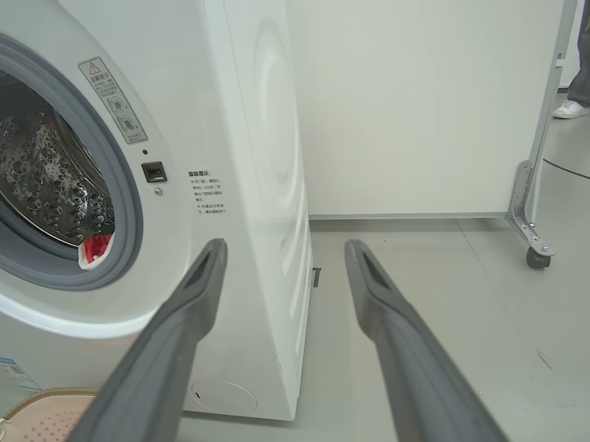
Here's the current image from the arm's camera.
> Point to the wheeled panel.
(421, 110)
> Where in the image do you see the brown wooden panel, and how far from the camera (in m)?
There isn't a brown wooden panel in this view.
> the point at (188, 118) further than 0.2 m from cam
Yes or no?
Yes.
